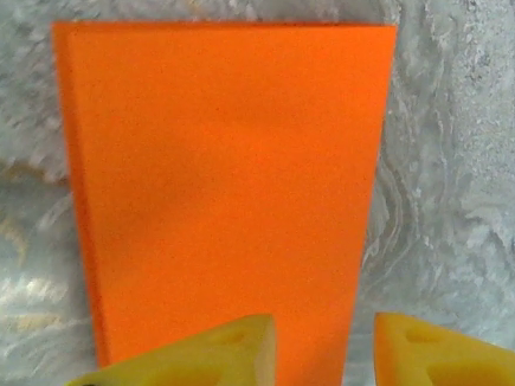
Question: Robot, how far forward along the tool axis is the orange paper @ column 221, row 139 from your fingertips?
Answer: Along the tool axis, the orange paper @ column 221, row 139 sits beyond the tool tip by 3.8 centimeters.

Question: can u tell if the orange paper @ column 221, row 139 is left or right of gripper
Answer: To reach the orange paper @ column 221, row 139, the hand has to go left.

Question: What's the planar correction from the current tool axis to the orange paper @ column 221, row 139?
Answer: To line the gripper up with the orange paper @ column 221, row 139 in its own frame, it should move 2.5 centimeters to the left and 2.7 centimeters up.

